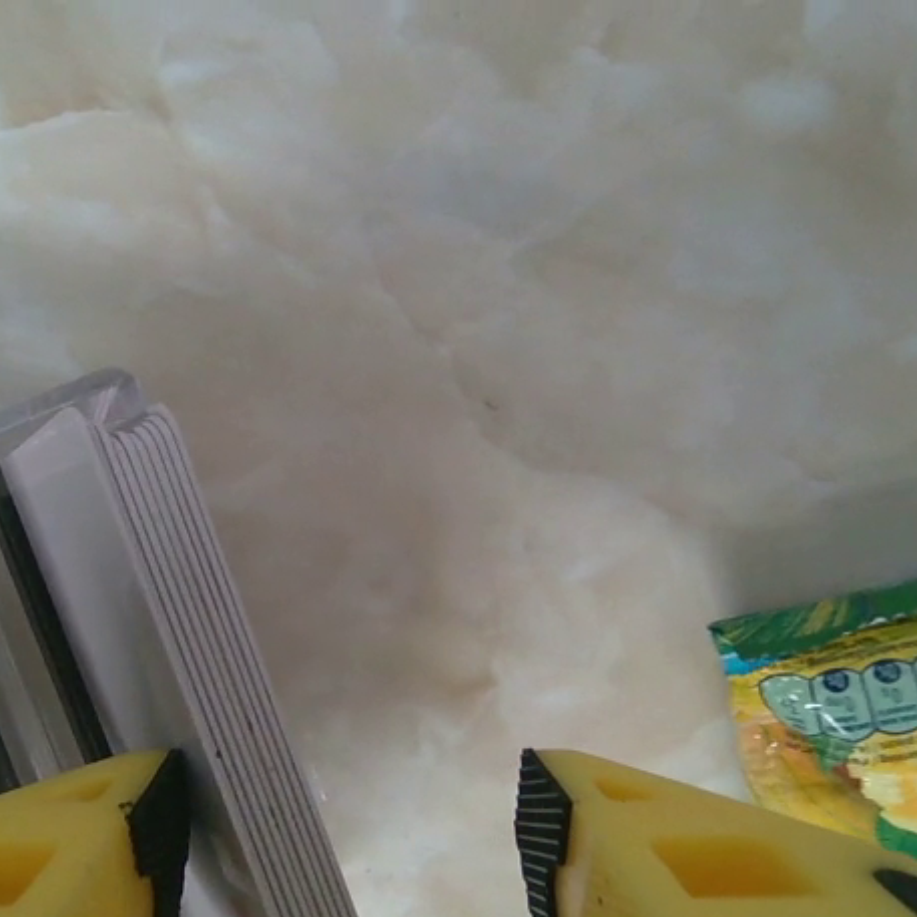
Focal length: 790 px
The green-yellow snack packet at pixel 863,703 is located 98 mm from the end effector's fingertips.
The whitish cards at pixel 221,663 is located 23 mm from the end effector's fingertips.
